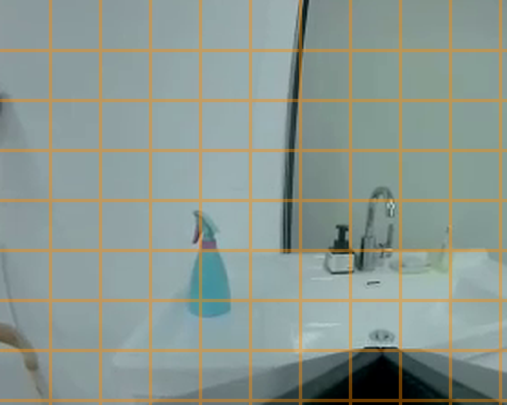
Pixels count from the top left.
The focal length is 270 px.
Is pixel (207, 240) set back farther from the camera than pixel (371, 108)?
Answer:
No.
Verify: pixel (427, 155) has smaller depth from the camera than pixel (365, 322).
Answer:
No.
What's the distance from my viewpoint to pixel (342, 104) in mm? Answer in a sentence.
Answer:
That's 922 mm.
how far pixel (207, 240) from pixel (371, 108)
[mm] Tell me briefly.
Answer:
Approximately 734 mm.
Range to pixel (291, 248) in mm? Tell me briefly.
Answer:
Somewhere near 971 mm.
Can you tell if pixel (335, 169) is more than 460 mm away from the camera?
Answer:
Yes.
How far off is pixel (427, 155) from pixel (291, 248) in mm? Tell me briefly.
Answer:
About 628 mm.
